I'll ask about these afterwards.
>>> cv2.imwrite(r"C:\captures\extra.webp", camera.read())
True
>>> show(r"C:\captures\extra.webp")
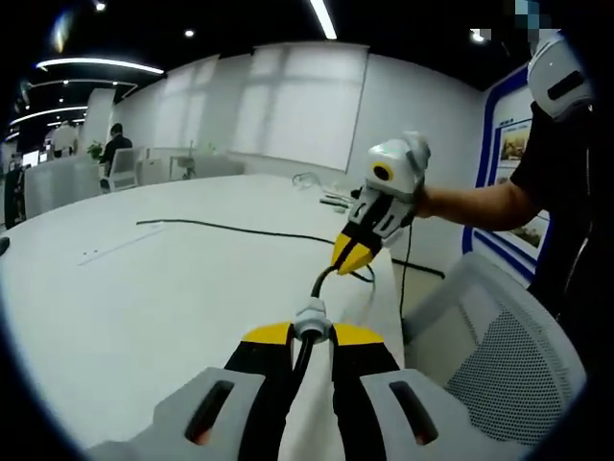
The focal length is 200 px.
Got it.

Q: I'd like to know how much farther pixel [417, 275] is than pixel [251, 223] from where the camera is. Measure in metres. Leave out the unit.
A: 1.61
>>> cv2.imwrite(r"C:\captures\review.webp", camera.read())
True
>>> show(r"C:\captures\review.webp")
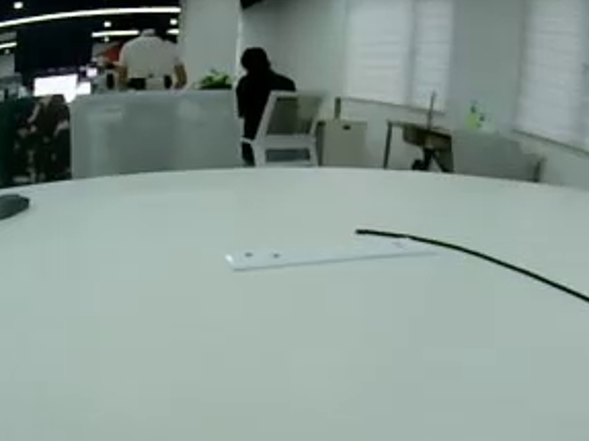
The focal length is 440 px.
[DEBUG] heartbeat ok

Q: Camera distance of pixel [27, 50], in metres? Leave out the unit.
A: 2.88
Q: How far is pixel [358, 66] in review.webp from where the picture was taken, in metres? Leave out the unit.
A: 4.28
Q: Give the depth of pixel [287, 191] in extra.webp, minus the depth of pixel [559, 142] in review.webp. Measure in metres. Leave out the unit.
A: -1.13
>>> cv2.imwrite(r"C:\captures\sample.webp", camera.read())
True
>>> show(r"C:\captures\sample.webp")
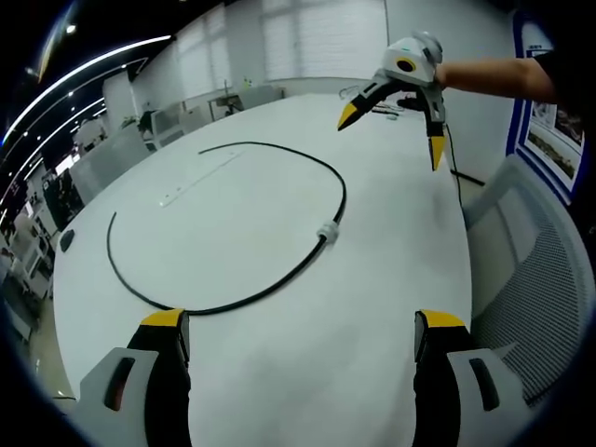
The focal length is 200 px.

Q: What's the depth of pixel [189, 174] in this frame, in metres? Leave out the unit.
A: 0.46
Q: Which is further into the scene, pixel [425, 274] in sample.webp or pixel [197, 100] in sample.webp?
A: pixel [197, 100] in sample.webp
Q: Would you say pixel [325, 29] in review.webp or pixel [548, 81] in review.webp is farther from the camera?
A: pixel [325, 29] in review.webp
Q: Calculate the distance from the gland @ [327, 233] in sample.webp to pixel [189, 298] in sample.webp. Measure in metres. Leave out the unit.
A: 0.20
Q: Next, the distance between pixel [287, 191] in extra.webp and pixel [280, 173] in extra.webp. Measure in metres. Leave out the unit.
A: 1.39
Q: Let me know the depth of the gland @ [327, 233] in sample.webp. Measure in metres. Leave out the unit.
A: 0.26
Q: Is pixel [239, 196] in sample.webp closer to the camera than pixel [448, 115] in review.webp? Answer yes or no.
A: yes
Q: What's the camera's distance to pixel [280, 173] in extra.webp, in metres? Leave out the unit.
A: 2.52
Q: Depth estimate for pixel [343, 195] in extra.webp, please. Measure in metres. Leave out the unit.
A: 1.58
